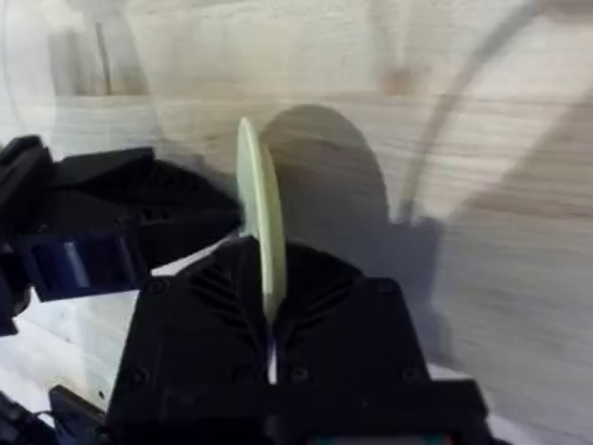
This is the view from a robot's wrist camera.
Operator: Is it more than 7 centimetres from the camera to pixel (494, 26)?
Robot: Yes
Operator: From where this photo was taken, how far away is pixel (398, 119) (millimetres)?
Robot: Around 202 millimetres
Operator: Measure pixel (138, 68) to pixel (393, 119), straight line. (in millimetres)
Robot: Around 167 millimetres
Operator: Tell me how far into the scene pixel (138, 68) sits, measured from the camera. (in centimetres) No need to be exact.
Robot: Around 28 centimetres
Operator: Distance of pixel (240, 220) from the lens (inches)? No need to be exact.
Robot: Around 9 inches
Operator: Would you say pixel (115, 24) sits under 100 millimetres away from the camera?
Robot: No
